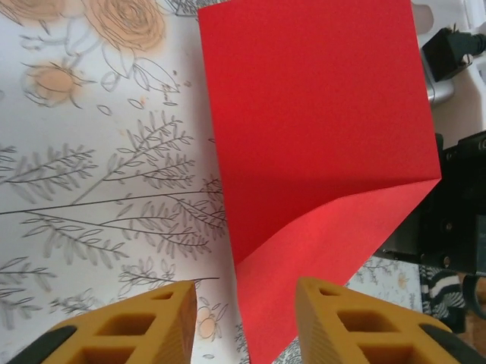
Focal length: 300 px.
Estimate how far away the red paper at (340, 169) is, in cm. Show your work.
Real size ≈ 9.1 cm
Opposite edges: (223, 186), (437, 155)
Size in the image = √((437 - 223)² + (186 - 155)²) = 216 px
Depth = focal length · real size / size in the image = 300 · 9.1 / 216 = 12.6 cm
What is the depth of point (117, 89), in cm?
13.9
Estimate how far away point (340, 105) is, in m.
0.130
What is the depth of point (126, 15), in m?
0.147
